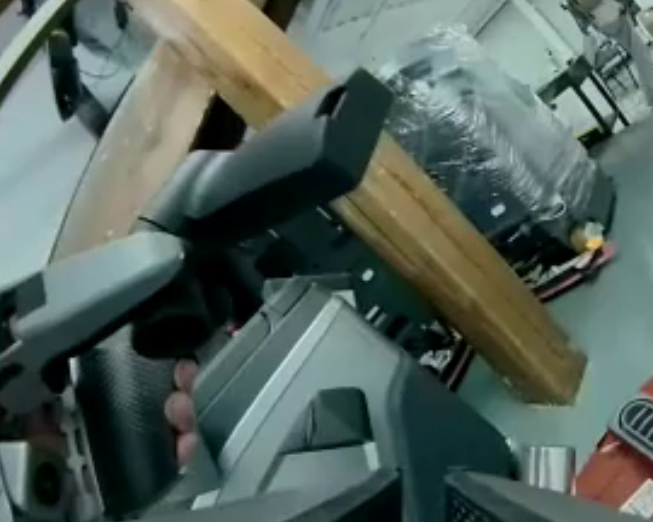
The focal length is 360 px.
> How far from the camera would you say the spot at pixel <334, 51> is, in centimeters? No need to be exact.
371
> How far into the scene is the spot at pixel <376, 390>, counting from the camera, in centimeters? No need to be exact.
55
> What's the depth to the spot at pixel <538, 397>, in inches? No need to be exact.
30
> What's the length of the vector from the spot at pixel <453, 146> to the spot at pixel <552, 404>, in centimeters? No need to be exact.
84
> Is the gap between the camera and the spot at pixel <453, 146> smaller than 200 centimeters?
yes
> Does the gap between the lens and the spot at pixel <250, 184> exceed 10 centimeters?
yes
